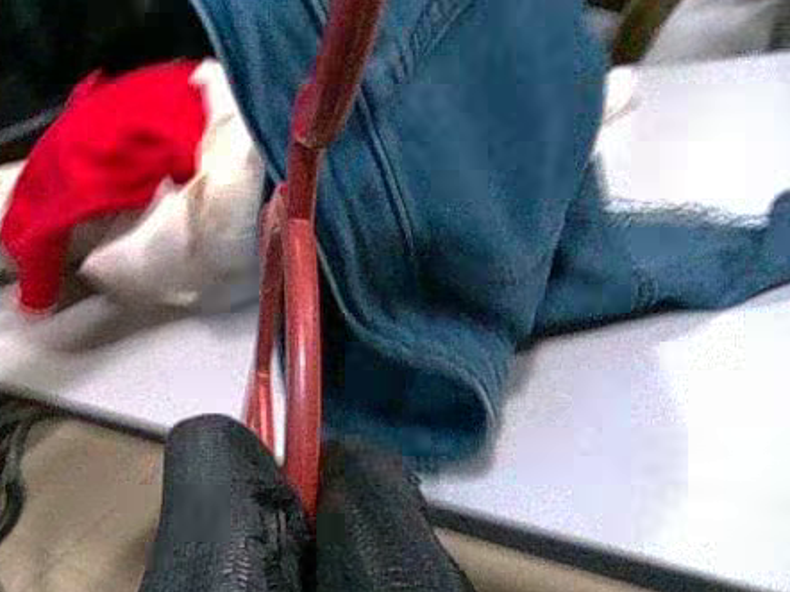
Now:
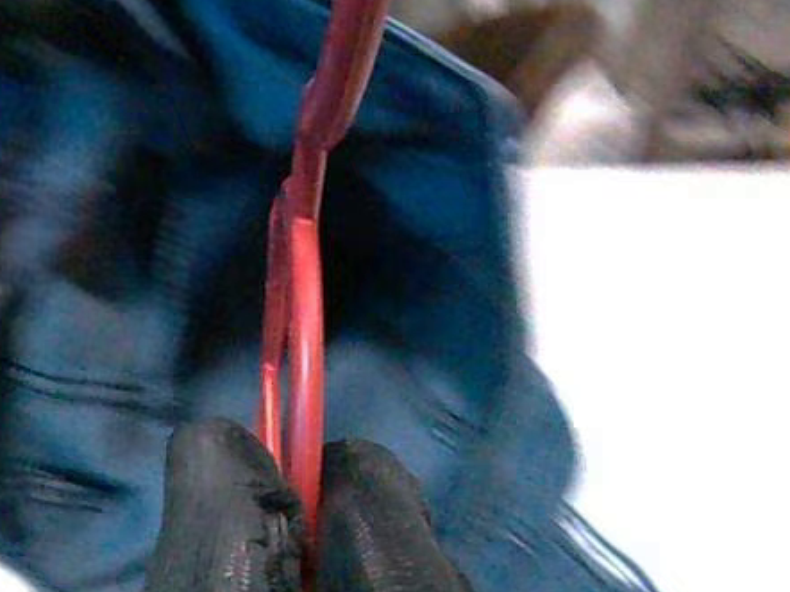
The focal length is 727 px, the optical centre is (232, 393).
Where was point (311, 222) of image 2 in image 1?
on the gripper
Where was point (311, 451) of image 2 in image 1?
on the gripper
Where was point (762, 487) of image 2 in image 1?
out of view
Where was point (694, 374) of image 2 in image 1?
out of view
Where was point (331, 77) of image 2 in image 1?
on the gripper
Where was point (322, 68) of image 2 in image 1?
on the gripper
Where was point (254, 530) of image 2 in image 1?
on the gripper
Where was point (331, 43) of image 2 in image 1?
on the gripper
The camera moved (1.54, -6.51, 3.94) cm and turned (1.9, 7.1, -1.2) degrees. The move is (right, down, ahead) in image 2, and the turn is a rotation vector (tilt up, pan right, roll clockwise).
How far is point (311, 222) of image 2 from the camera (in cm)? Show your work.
Match in image 1: it moves with the camera, so can't triangulate
Depth: about 10.3 cm
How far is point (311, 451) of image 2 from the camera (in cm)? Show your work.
Match in image 1: it moves with the camera, so can't triangulate
Depth: about 8.3 cm
